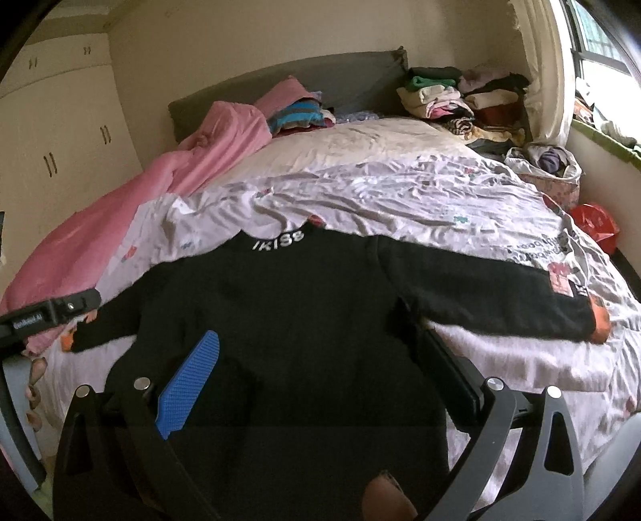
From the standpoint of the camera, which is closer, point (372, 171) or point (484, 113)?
point (372, 171)

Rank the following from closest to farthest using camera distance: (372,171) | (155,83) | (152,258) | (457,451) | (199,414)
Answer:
(457,451), (199,414), (152,258), (372,171), (155,83)

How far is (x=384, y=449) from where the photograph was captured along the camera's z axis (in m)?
0.158

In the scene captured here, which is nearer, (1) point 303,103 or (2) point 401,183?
(2) point 401,183

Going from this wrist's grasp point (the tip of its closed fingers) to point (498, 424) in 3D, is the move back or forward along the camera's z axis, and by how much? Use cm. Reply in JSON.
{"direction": "back", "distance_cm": 8.5}

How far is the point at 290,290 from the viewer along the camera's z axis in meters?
0.332

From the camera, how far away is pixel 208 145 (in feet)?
3.613

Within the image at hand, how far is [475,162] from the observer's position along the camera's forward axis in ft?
1.960

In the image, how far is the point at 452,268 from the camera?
0.306 meters

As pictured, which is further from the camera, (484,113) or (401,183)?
(484,113)

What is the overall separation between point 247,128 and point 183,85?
1.342 metres

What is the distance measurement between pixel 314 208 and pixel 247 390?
1.327 feet

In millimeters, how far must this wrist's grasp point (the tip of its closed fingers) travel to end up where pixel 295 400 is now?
126

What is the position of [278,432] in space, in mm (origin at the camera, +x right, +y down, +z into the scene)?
(-37, 155, 185)

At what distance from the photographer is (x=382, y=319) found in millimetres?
267

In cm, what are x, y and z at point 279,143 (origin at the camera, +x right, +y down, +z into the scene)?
(-23.7, -71.5, 133.9)

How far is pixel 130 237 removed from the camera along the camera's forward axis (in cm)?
61.3

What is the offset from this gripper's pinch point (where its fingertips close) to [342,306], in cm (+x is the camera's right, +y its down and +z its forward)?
(2.8, 1.7, 16.6)

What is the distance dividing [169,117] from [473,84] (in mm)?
2725

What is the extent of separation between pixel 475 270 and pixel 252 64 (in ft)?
7.770

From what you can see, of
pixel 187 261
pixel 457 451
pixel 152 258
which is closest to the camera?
pixel 457 451

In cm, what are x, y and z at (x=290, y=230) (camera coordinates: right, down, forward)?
(-5.4, -6.3, 46.8)

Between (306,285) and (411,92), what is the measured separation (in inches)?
71.20

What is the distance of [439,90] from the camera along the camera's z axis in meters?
1.185

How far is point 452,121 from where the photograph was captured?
3.990ft

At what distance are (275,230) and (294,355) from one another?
0.936 ft

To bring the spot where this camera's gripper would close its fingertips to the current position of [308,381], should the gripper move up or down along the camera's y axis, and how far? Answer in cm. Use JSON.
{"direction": "down", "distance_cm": 8.1}
